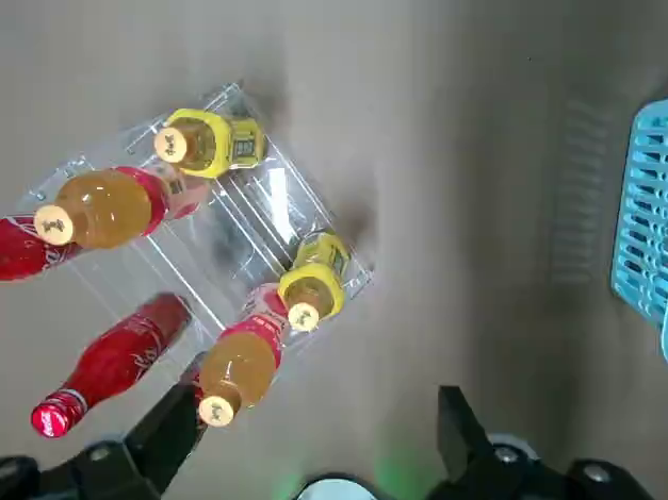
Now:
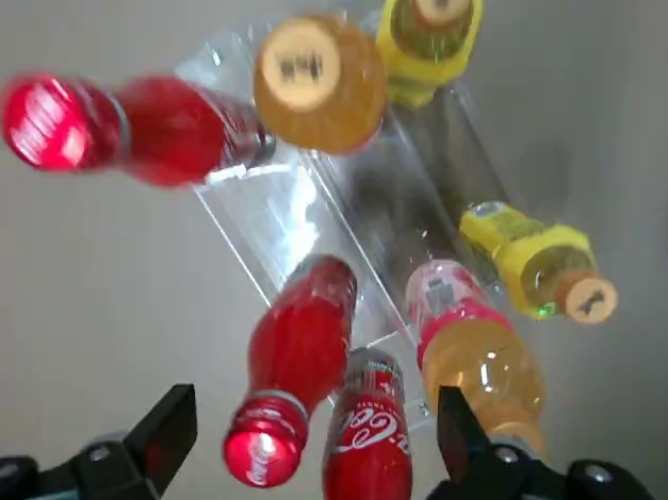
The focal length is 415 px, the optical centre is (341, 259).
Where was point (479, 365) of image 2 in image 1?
[226, 363]
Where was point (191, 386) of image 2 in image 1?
on the gripper
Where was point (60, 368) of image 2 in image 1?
[21, 381]
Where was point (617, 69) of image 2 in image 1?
[397, 126]
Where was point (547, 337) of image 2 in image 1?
[385, 328]
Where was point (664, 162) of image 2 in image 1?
[446, 191]
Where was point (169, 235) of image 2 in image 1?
[89, 274]
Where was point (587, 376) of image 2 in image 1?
[421, 355]
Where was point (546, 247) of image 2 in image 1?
[296, 279]
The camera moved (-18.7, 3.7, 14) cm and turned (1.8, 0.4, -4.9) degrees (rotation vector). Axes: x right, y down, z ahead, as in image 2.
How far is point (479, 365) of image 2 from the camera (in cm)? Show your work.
Same point in image 1: (226, 363)
Lens distortion: small
With the camera's turn undone = (226, 363) rotated by (-1.8, -0.4, 4.9) degrees = (213, 367)
Disparity in x = 213 − 479 = -266 px
Pixels from centre = 213 − 341 = -128 px
Depth = (focal length × move right − pixels from centre × move ahead) ÷ disparity = (415 × (-18.7) − (-128) × 14) ÷ (-266) = (-7760.5 − (-1792)) ÷ (-266) = -5968.5 ÷ (-266) = 22.4 cm
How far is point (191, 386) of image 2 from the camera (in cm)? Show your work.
Same point in image 1: it moves with the camera, so can't triangulate
Depth by eye ≈ 13.9 cm
